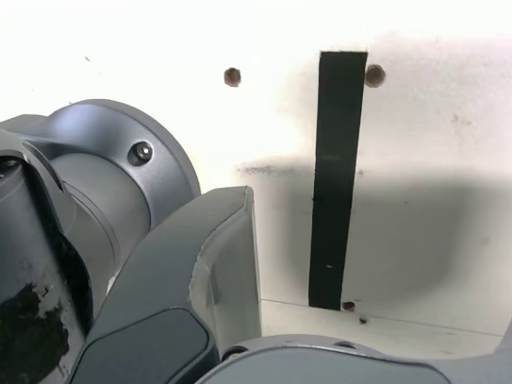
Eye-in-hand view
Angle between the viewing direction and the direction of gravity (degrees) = 30
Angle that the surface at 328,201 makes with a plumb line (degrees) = 90
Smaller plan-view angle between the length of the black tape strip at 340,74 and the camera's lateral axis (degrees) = 88
